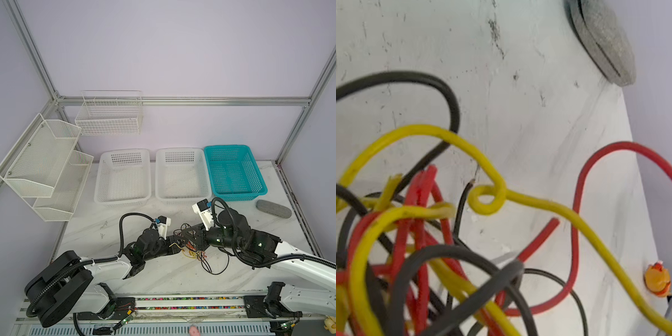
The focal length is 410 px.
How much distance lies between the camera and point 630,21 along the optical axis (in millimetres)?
673

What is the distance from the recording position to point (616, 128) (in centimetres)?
55.0

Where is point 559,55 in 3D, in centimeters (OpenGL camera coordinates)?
(5.5, 10.3, -42.2)

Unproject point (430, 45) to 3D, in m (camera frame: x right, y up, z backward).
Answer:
(-0.043, 0.066, -0.247)

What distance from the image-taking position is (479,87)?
0.281 meters

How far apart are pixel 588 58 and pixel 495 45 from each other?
8.68 inches

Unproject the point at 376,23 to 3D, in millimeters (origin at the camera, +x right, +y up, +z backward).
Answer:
(-64, 67, -212)

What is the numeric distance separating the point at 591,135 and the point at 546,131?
0.386 ft

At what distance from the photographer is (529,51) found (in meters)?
0.363

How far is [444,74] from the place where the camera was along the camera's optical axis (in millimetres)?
250

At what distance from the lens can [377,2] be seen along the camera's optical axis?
0.707ft

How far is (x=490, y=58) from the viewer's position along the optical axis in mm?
304

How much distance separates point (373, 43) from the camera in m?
0.207

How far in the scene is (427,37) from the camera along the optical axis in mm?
244
